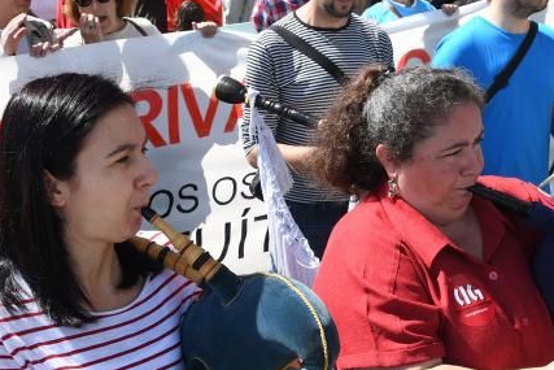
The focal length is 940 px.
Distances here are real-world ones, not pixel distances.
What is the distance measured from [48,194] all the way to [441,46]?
2337 millimetres

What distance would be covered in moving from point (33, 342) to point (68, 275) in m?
0.13

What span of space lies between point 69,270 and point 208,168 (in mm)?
2890

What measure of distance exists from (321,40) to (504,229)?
164 cm

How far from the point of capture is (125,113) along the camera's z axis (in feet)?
5.46

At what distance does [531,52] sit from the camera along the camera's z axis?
362 cm

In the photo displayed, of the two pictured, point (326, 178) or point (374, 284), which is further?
point (326, 178)

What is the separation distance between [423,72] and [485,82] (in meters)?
1.43

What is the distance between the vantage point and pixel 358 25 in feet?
12.5

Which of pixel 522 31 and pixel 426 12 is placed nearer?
pixel 522 31

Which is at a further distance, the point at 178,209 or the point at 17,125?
the point at 178,209

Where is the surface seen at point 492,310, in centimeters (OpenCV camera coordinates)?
(46, 27, 200)

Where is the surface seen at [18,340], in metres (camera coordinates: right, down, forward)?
(-0.44, 0.27, 1.59)

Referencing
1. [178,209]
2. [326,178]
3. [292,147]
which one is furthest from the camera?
[178,209]

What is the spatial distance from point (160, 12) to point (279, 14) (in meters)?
3.13

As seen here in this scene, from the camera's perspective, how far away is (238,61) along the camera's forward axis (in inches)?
179

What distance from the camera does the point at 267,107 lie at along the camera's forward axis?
344cm

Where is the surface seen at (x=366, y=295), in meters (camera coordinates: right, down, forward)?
(0.19, 0.23, 1.98)

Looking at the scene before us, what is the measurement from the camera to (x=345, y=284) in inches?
80.2

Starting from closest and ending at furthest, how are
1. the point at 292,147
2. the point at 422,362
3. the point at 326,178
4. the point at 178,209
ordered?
1. the point at 422,362
2. the point at 326,178
3. the point at 292,147
4. the point at 178,209

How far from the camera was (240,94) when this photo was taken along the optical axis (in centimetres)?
315

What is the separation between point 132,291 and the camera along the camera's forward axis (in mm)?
1747

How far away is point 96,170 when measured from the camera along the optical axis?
64.2 inches
